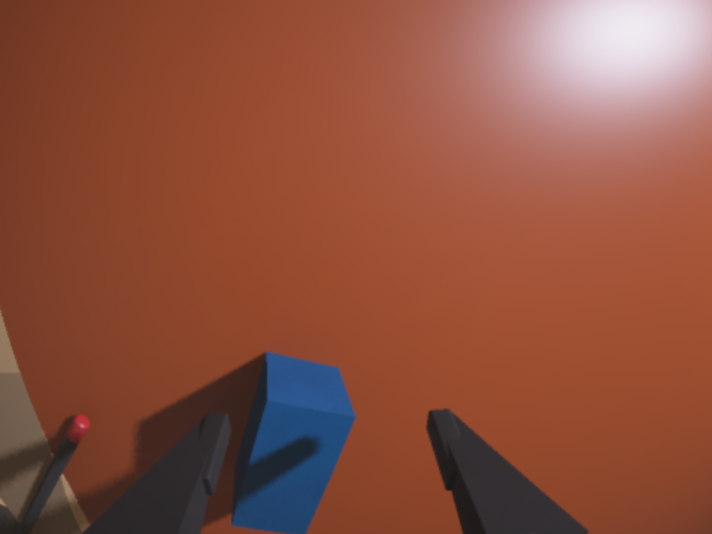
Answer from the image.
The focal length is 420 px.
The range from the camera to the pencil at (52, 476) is 15 cm.
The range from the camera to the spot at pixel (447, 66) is 15 cm.
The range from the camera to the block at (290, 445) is 14 cm.
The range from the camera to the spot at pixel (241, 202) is 15 cm.
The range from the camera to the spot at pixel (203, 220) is 15 cm.
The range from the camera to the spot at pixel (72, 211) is 14 cm.
